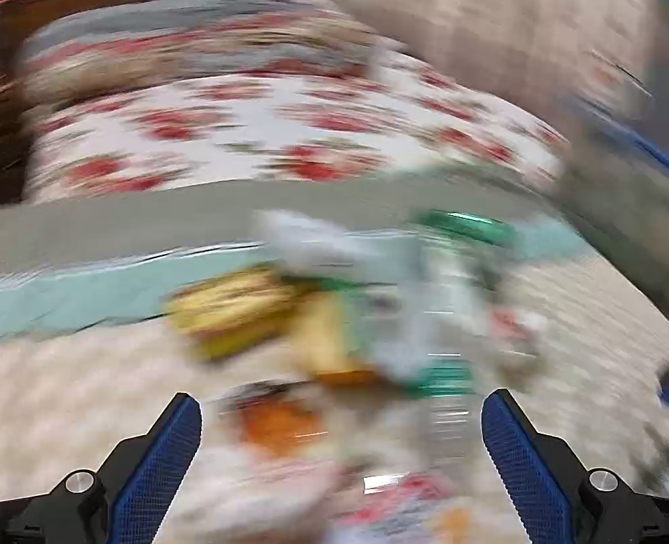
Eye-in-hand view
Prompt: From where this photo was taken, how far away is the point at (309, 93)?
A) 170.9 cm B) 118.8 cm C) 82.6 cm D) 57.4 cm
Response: B)

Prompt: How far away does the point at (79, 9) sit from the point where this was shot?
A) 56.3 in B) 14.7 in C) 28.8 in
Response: A)

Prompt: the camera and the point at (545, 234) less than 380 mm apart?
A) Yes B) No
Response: B)

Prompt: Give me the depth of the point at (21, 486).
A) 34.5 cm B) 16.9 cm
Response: B)

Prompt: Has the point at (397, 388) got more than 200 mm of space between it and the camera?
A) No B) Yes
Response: B)

